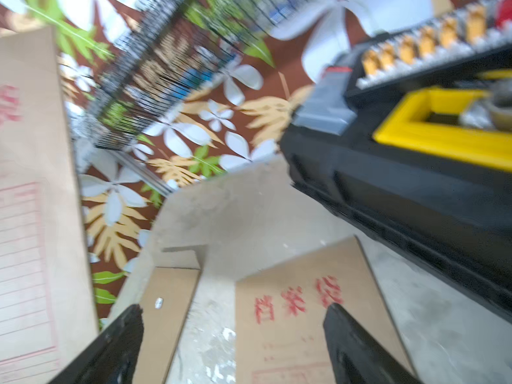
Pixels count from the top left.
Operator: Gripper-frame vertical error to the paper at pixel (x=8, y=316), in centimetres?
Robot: 6.0 cm down
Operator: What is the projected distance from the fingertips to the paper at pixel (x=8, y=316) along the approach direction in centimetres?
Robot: around 4.2 cm
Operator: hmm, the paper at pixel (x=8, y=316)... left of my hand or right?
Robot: left
